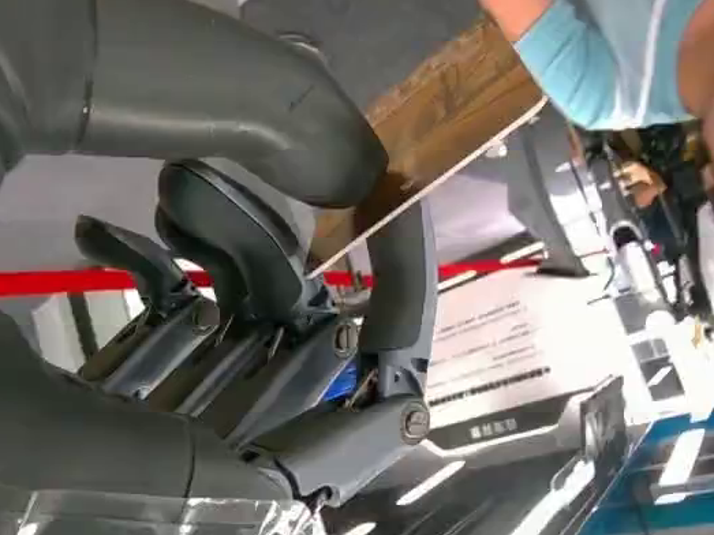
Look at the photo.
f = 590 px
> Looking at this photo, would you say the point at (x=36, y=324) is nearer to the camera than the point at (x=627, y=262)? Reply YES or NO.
NO
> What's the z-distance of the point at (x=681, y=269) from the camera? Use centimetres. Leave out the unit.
173
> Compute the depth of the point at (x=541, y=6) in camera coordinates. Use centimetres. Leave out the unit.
61
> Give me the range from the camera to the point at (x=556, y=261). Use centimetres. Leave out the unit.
283
